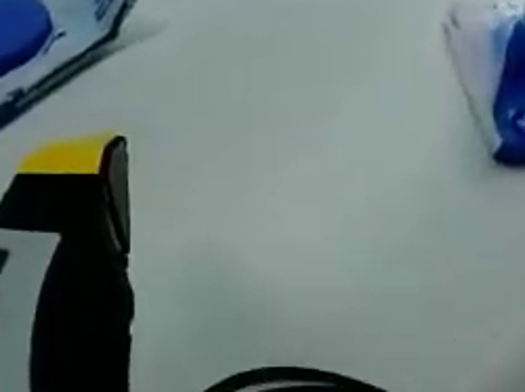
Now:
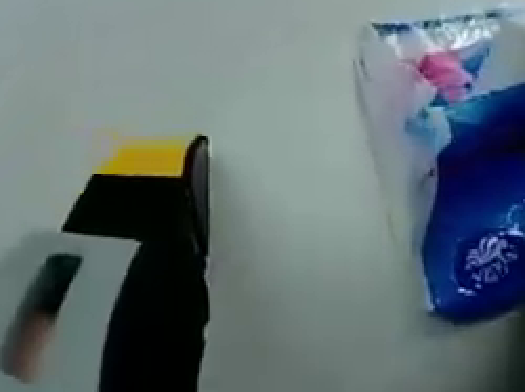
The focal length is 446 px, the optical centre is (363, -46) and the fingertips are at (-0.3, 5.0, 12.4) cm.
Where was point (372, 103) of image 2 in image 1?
[458, 45]
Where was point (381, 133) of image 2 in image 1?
[463, 60]
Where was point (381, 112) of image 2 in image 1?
[465, 48]
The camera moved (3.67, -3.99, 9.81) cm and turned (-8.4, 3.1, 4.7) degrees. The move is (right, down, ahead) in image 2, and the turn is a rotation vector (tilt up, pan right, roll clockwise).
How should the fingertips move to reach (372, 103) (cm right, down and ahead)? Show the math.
In image 1: (458, 45)
Lens distortion: small
Without the rotation = (458, 45) rotated by (8.4, -3.1, -4.7) degrees = (436, -29)
Parallax in y = -29 - 103 = -132 px
Pixels from centre = -29 - (-46) = 17 px
Depth = (focal length · move down - pixels from centre · move ahead) / parallax = (446 · (-3.99) - 17 · 9.81) / (-132) = (-1779.54 - 166.77) / (-132) = -1946.31 / (-132) = 14.7 cm
Right of the camera ≈ 0.3 cm
Down from the camera ≈ 5.2 cm
From the fingertips = (right, down, depth) - fingertips = (0.3, 5.2, 14.7) - (-0.3, 5.0, 12.4) = (0.6, 0.2, 2.3) cm
Would the fingertips close on that exact spot? no
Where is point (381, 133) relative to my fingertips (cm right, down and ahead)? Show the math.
In image 1: (463, 60)
Lens distortion: small
Without the rotation = (463, 60) rotated by (8.4, -3.1, -4.7) degrees = (441, -15)
Parallax in y = -15 - 133 = -148 px
Pixels from centre = -15 - (-46) = 31 px
Depth = (focal length · move down - pixels from centre · move ahead) / parallax = (446 · (-3.99) - 31 · 9.81) / (-148) = (-1779.54 - 304.11) / (-148) = -2083.65 / (-148) = 14.1 cm
Right of the camera ≈ 0.6 cm
Down from the camera ≈ 6.0 cm
From the fingertips = (right, down, depth) - fingertips = (0.6, 6.0, 14.1) - (-0.3, 5.0, 12.4) = (0.9, 1.0, 1.7) cm
Would the fingertips close on that exact spot? no
